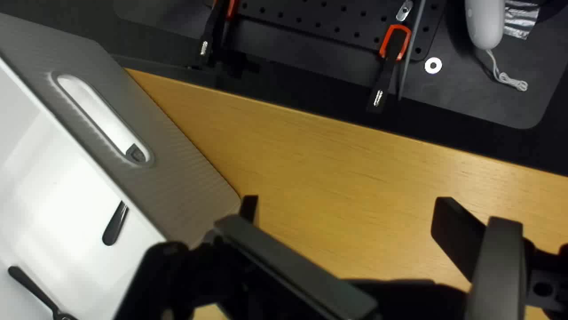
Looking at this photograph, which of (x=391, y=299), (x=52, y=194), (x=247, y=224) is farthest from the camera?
(x=52, y=194)

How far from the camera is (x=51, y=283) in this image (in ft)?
1.54

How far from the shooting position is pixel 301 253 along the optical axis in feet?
1.22

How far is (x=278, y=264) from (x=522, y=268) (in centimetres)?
7.0

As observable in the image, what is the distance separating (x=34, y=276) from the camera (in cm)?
47.6

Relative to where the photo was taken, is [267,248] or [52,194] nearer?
[267,248]

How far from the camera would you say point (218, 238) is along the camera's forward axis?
112 mm

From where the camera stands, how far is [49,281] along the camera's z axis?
47.0cm

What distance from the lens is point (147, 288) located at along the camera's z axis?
83 millimetres

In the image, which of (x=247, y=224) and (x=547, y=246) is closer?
(x=247, y=224)

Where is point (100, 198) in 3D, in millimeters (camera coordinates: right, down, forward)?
(-238, 47, 419)

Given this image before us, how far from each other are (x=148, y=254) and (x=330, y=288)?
0.184 ft

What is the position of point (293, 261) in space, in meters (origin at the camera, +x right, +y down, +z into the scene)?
(0.002, 0.028, 0.091)

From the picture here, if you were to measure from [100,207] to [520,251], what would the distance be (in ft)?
1.48

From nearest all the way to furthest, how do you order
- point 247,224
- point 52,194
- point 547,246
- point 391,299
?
point 391,299, point 247,224, point 547,246, point 52,194

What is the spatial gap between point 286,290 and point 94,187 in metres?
0.41

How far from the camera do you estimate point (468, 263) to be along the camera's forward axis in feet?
0.44

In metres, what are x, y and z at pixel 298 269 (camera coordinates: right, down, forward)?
(0.003, 0.029, 0.088)

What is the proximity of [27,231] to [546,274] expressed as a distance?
57.7 cm

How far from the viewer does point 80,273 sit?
1.484ft

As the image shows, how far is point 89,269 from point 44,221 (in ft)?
0.30

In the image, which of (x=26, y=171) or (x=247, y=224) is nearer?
(x=247, y=224)

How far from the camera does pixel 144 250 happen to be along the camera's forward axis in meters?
0.42
